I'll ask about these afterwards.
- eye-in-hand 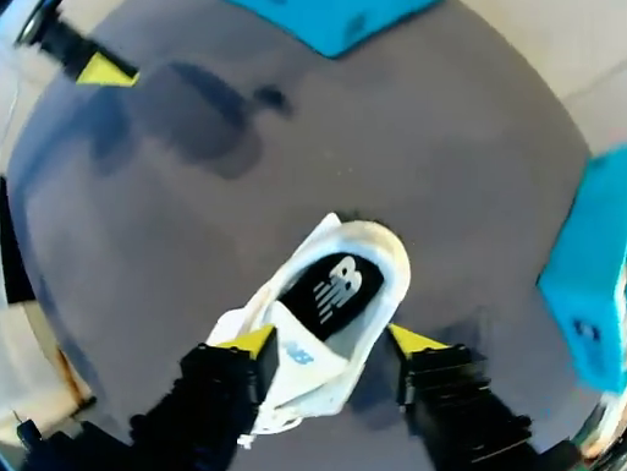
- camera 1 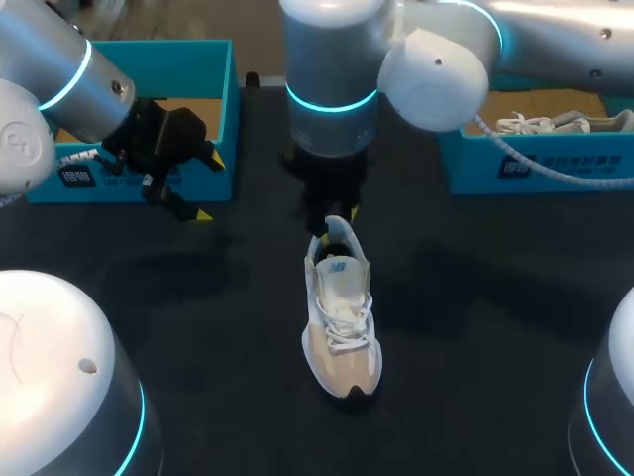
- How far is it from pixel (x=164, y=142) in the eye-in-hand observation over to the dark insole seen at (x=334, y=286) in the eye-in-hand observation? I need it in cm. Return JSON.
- {"result_cm": 26.2}
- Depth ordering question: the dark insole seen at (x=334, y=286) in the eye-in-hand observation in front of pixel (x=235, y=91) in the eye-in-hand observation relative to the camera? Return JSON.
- {"result": true}
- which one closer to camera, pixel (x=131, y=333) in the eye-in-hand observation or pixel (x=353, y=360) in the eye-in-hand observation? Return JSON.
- {"result": "pixel (x=353, y=360) in the eye-in-hand observation"}
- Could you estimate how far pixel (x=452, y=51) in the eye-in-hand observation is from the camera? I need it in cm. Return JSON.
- {"result_cm": 26.6}
